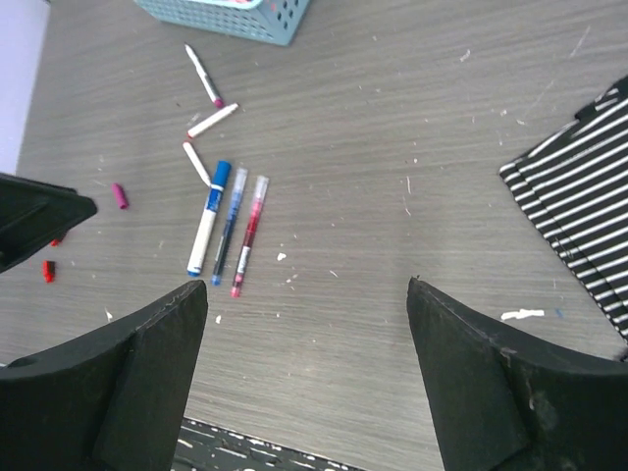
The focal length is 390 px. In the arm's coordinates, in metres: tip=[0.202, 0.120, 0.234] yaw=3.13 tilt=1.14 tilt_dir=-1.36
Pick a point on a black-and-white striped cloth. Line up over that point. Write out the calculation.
Black-and-white striped cloth: at (579, 221)
Where the gripper would land: (414, 308)
Error right in the picture ≈ 0.134 m
Error up in the picture ≈ 0.064 m
Picture right, in the arm's axes = (cos(yaw), sin(yaw)) = (cos(3.13), sin(3.13)) = (-1.000, 0.012)
Picture up, in the arm's axes = (-sin(yaw), cos(yaw)) = (-0.012, -1.000)
Move = error right × picture right + error up × picture up = 0.134 × (-1.000, 0.012) + 0.064 × (-0.012, -1.000) = (-0.135, -0.062) m
New position = tip + move = (0.202, 0.120) + (-0.135, -0.062) = (0.067, 0.058) m
Distance to move = √((-0.135)² + (-0.062)²) = 0.149 m
Lined up already (within 0.02 m)? 0.149 ≥ 0.02, so no
